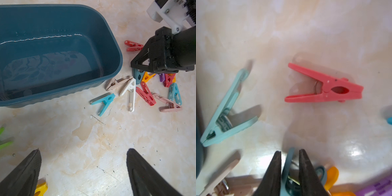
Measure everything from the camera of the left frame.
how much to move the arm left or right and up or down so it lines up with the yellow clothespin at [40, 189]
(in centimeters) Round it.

Left 6 centimeters, then down 10 centimeters

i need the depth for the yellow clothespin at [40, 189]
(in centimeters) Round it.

Approximately 16 centimeters

